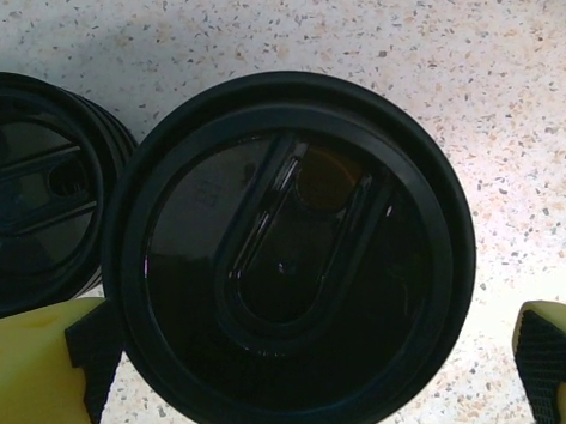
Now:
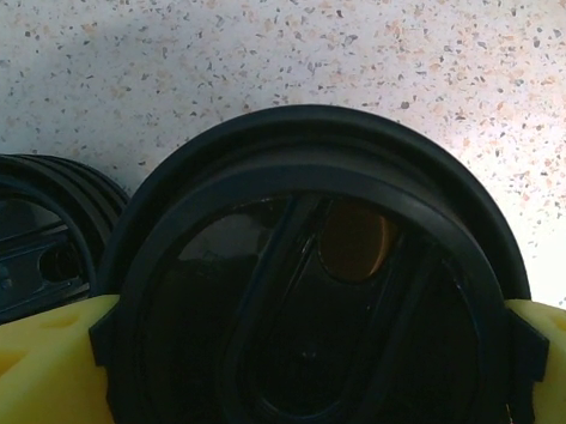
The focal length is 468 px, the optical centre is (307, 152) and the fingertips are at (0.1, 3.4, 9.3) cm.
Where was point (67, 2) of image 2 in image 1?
out of view
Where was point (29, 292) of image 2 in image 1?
[38, 206]
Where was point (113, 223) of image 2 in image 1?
[124, 154]
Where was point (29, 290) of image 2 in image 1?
[38, 204]
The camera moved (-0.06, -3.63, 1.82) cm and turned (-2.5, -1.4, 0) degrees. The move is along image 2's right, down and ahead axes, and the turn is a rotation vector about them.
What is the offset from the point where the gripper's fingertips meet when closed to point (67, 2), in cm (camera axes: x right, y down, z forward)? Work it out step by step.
Same point in image 1: out of view, so can't triangulate
Depth by eye ≈ 20.2 cm
Right of the camera = (x - centre x) * depth / focal length = (67 - 307) * 20.2 / 468 = -10.4 cm
Down from the camera = (y - centre y) * depth / focal length = (2 - 152) * 20.2 / 468 = -6.5 cm
Offset = (right, down, depth) - fingertips = (-10.4, -6.5, 20.2) - (0.1, 3.4, 9.3) = (-10.5, -9.9, 10.9) cm
Between the fingers? no
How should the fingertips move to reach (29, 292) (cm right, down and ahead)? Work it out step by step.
Same point in image 1: (38, 206)
Lens distortion: small
With the camera's turn undone = (38, 206) rotated by (2.5, 1.4, 0) degrees = (54, 185)
Parallax in y = 185 - 292 = -107 px
Pixels from centre = 185 - 152 = 33 px
Depth = (focal length * move down - pixels from centre * move ahead) / parallax = (468 * (-3.63) - 33 * 1.82) / (-107) = (-1698.84 - 60.06) / (-107) = -1758.9 / (-107) = 16.4 cm
Right of the camera ≈ -9.9 cm
Down from the camera ≈ 5.0 cm
Offset = (right, down, depth) - fingertips = (-9.9, 5.0, 16.4) - (0.1, 3.4, 9.3) = (-10.0, 1.6, 7.1) cm
Between the fingers? no
